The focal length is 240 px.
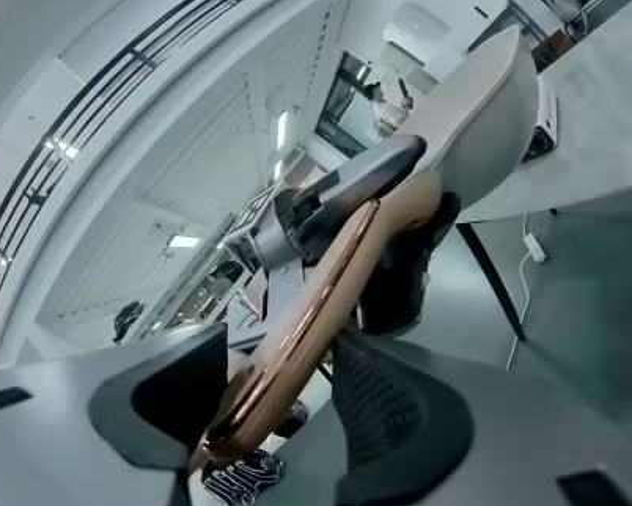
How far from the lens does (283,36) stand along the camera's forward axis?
1682 millimetres

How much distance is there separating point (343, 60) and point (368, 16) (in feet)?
4.296

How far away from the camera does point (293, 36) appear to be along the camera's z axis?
2149 millimetres

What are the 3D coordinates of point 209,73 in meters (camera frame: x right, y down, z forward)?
(-0.798, -1.390, 1.401)

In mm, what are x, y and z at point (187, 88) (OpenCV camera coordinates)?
(-959, -1243, 1377)

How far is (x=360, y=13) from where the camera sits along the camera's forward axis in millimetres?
2155

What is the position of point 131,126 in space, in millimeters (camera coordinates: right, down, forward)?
(-1379, -924, 1297)

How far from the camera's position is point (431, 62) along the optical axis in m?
2.036

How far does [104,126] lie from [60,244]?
3.331 ft

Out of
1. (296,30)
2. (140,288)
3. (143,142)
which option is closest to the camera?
(143,142)

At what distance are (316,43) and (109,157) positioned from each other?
3.303 m

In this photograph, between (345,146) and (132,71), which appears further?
(345,146)

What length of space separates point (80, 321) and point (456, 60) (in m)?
5.442

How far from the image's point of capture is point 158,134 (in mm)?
1366

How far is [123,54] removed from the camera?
52.86 inches

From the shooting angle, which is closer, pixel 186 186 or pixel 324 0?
pixel 324 0

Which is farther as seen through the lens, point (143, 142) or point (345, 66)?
point (345, 66)

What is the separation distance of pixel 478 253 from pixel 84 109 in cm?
305.9

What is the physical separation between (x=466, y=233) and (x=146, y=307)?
83.15 inches

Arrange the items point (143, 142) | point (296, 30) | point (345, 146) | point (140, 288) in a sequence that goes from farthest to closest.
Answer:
point (345, 146) → point (140, 288) → point (296, 30) → point (143, 142)

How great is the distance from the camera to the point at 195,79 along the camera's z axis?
1382mm

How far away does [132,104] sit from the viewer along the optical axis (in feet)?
3.982

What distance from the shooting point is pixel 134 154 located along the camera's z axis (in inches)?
52.76
